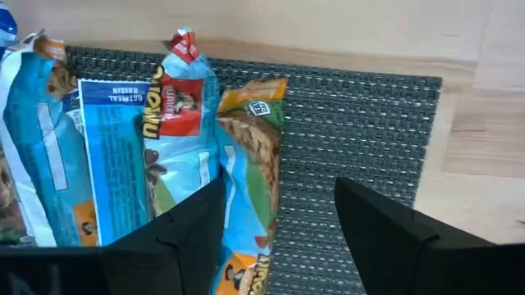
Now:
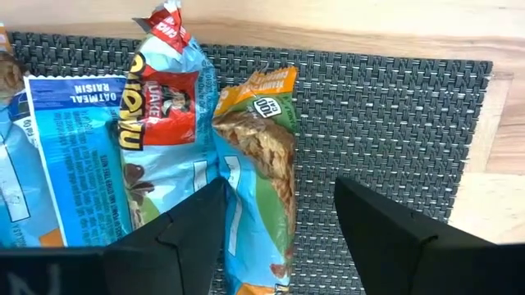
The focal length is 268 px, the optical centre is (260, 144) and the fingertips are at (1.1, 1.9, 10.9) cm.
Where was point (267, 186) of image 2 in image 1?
[255, 170]
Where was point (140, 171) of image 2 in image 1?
[156, 156]
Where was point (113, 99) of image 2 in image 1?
[140, 100]
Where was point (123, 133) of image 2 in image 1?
[145, 125]
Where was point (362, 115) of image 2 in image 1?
[335, 119]
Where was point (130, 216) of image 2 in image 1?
[145, 192]
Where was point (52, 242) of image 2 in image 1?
[83, 211]
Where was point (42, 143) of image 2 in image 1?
[87, 129]
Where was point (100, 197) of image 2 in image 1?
[124, 175]
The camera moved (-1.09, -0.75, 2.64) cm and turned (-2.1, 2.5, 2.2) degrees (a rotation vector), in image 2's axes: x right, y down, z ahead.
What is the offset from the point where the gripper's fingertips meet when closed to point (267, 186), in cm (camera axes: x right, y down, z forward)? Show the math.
Same point in image 1: (255, 170)
Lens distortion: small
Corrected for the turn = (255, 170) rotated by (2.1, -2.5, -2.2) degrees = (244, 161)
Disparity in y = 161 - 186 = -25 px
Pixels from centre = 161 - 144 = 17 px
Depth = (focal length * move down - pixels from centre * move ahead) / disparity = (268 * (-0.75) - 17 * 2.64) / (-25) = (-201 - 44.88) / (-25) = -245.88 / (-25) = 9.8 cm
Right of the camera = (x - centre x) * depth / focal length = (267 - 260) * 9.8 / 268 = 0.3 cm
Down from the camera = (y - centre y) * depth / focal length = (186 - 144) * 9.8 / 268 = 1.5 cm
From the fingertips = (right, down, depth) - fingertips = (0.3, 1.5, 9.8) - (1.1, 1.9, 10.9) = (-0.8, -0.4, -1.1) cm
If I closed now, would that point be between the fingertips? yes
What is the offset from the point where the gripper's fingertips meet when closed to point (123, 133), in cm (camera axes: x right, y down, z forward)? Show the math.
Same point in image 1: (145, 125)
Lens distortion: small
Corrected for the turn = (145, 125) rotated by (2.1, -2.5, -2.2) degrees = (130, 119)
Disparity in y = 119 - 133 = -14 px
Pixels from centre = 119 - 144 = -25 px
Depth = (focal length * move down - pixels from centre * move ahead) / disparity = (268 * (-0.75) - (-25) * 2.64) / (-14) = (-201 - (-66)) / (-14) = -135 / (-14) = 9.6 cm
Right of the camera = (x - centre x) * depth / focal length = (123 - 260) * 9.6 / 268 = -4.9 cm
Down from the camera = (y - centre y) * depth / focal length = (133 - 144) * 9.6 / 268 = -0.4 cm
From the fingertips = (right, down, depth) - fingertips = (-4.9, -0.4, 9.6) - (1.1, 1.9, 10.9) = (-6.0, -2.3, -1.3) cm
If I closed now, would that point be between the fingertips? no
